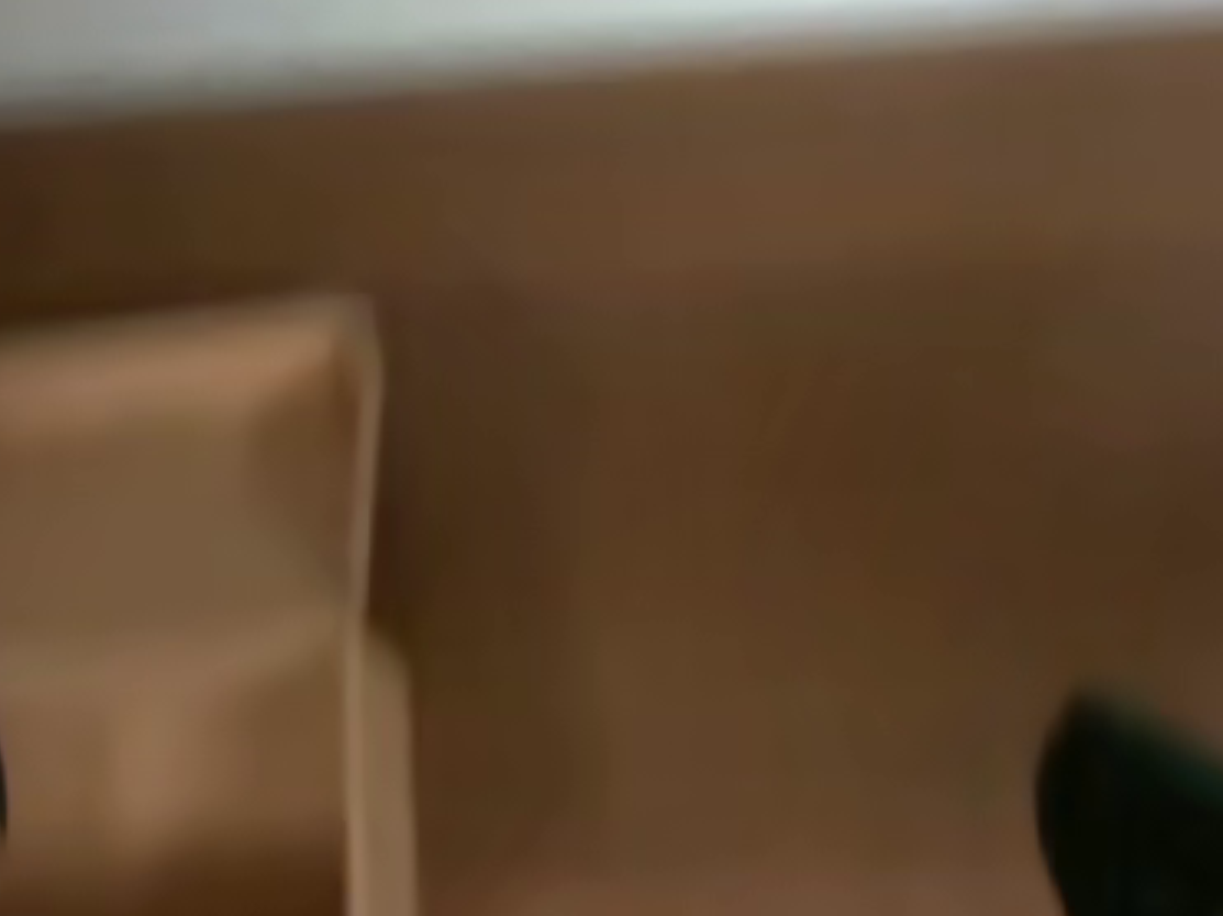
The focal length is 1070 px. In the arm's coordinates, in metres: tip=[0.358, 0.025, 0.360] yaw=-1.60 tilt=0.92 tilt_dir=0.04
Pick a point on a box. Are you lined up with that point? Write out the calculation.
Box: pixel (117, 558)
Spot straight below the gripper: (608, 858)
Offset right in the picture ≈ -0.198 m
Offset up in the picture ≈ 0.108 m
Picture right, in the arm's axes = (cos(yaw), sin(yaw)) = (cos(-1.60), sin(-1.60)) = (-0.029, -1.000)
Picture up, in the arm's axes = (-sin(yaw), cos(yaw)) = (1.000, -0.029)
Move = offset right · picture right + offset up · picture up = -0.198 · (-0.029, -1.000) + 0.108 · (1.000, -0.029) = (0.114, 0.195) m
New position = tip + move = (0.358, 0.025) + (0.114, 0.195) = (0.472, 0.220) m
Length of the move = √(0.114² + 0.195²) = 0.226 m
Lined up (within 0.02 m)? 0.226 ≥ 0.02, so no
